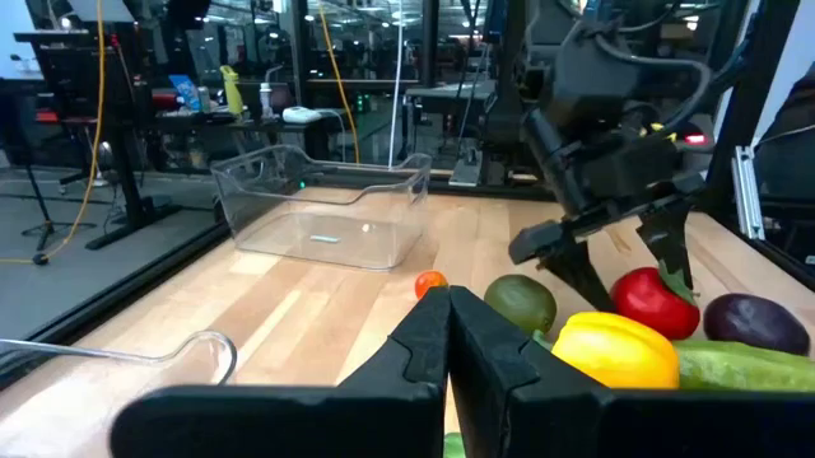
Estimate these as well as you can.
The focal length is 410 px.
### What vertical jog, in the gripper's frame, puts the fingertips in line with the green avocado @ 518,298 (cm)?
The gripper should go 12.2cm down.

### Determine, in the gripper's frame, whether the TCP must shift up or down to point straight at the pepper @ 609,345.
Move down.

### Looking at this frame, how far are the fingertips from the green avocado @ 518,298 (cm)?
roughly 27.1cm

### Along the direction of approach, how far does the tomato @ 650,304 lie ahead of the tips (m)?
About 0.200m, forward only.

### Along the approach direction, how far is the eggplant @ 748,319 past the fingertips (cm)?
About 18.3cm.

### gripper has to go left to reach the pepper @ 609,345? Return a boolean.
false

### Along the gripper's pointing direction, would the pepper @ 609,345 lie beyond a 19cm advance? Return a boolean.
false

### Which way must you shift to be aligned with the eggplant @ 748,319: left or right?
The answer is right.

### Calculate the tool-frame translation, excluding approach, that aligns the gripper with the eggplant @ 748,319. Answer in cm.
You'd move 25.5cm right and 11.8cm down.

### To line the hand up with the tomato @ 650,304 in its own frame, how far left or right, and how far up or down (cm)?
Shift 18.5cm right and 11.4cm down.

